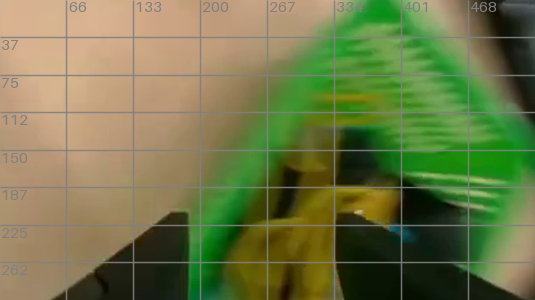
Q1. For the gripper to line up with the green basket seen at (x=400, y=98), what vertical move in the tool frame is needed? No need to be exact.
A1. Around 5 mm up, I think.

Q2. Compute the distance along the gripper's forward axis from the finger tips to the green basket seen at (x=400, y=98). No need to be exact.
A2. Roughly 113 mm.

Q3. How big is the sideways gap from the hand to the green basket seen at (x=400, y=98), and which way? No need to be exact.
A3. Roughly 68 mm to the right.

